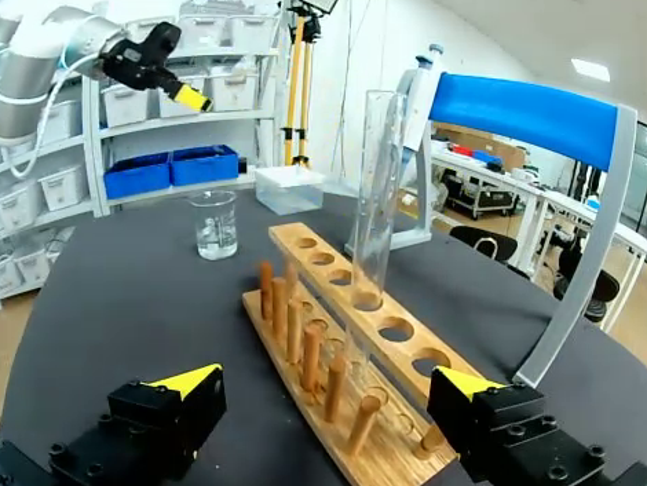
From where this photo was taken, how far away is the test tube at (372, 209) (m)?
Around 0.152 metres.
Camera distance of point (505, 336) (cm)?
Around 26.6 centimetres.
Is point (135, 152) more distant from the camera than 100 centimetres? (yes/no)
Yes.
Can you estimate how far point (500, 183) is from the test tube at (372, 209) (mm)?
Around 1756 millimetres.
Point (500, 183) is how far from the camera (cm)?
Around 151.5 centimetres.
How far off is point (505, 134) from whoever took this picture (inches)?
Around 9.2 inches.
